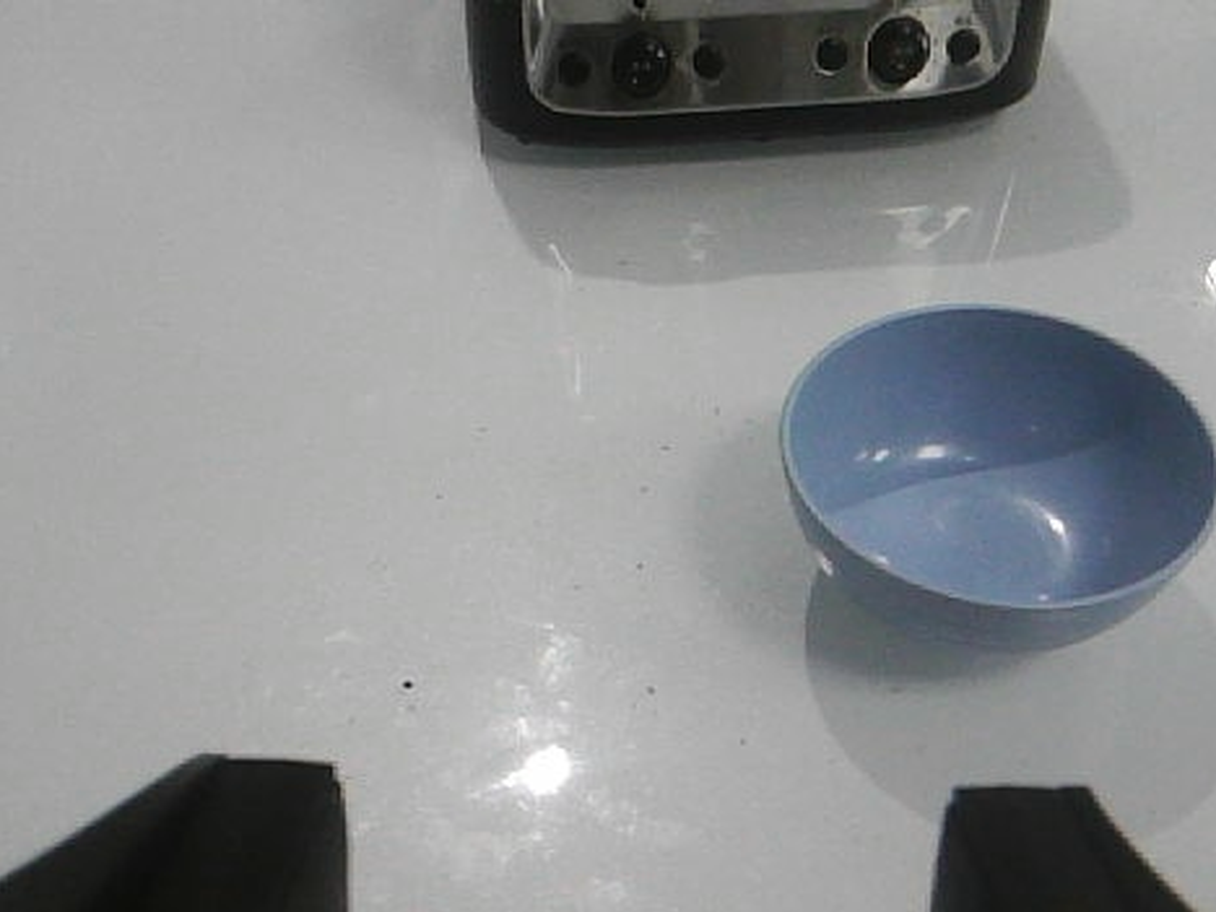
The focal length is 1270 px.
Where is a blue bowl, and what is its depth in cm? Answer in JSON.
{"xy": [1001, 479], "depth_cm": 45.4}
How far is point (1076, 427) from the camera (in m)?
0.44
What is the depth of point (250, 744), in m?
0.40
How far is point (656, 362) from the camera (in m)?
0.51
